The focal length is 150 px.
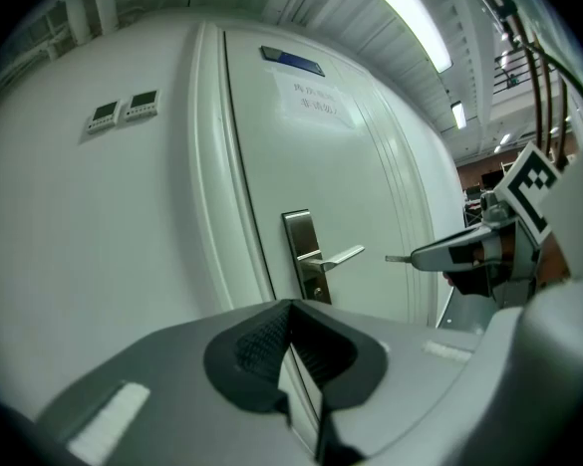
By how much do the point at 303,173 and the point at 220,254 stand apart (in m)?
0.259

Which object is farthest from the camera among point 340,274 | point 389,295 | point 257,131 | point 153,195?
point 389,295

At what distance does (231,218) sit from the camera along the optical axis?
0.874ft

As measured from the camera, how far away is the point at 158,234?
214mm

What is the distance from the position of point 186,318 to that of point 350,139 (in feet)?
2.158

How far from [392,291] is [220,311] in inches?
21.85

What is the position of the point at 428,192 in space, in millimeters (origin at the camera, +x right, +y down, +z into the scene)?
(896, -263, 770)

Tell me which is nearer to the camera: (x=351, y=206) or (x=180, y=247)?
(x=180, y=247)

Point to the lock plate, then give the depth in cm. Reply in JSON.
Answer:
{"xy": [301, 252], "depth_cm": 31.7}

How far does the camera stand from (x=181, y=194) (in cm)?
23.5

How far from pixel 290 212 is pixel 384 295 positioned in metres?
0.433

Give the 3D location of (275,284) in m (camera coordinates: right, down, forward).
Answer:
(-0.032, 0.105, 0.297)

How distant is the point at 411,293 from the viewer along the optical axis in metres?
0.548

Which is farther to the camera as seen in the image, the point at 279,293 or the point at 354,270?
the point at 354,270

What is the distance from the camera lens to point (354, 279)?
392 millimetres

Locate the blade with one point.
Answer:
(399, 259)

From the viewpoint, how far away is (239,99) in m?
0.293

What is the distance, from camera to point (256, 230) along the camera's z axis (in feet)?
0.969

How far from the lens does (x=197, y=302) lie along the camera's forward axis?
0.232 metres
